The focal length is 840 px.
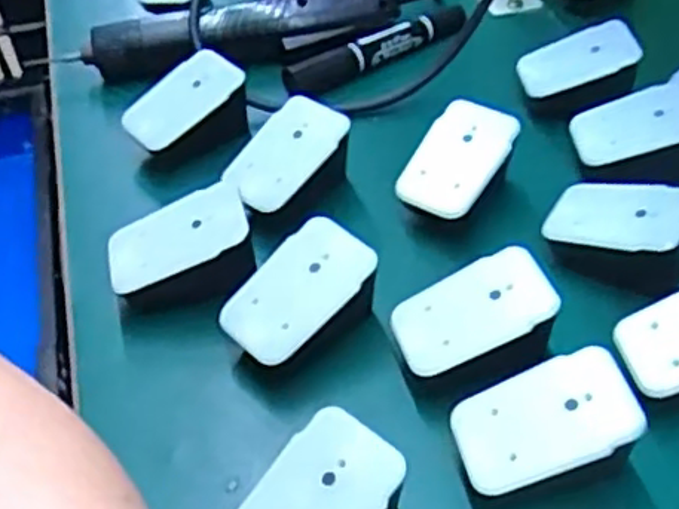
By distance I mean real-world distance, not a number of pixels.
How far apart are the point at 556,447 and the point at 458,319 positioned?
0.074 metres

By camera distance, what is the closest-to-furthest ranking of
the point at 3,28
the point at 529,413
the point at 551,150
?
the point at 529,413, the point at 551,150, the point at 3,28

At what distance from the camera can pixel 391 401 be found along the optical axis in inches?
14.58

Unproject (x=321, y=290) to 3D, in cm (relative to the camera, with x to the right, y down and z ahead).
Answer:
(-0.8, 1.6, 37.8)

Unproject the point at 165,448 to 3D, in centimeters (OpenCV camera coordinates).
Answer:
(-7.4, 8.4, 37.0)

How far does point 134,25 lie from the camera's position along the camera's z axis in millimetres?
546

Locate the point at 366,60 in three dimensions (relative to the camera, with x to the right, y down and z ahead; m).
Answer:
(0.017, -0.125, 0.546)

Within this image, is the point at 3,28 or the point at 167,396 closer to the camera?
the point at 167,396

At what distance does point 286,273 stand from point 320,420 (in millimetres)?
85

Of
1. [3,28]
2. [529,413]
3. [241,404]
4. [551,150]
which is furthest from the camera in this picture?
[3,28]

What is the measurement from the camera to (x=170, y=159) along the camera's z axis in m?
0.490

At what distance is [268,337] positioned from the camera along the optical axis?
36.9 centimetres

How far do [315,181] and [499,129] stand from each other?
0.327 ft

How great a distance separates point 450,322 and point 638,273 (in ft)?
0.304

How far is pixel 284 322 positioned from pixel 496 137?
153mm

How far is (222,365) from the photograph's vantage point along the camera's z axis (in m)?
0.389

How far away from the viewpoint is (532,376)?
33.4cm

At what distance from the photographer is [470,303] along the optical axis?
365mm

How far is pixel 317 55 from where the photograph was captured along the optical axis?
538 millimetres

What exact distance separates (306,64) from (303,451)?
11.41 inches

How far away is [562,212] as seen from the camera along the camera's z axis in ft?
1.361

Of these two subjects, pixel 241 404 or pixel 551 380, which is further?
pixel 241 404
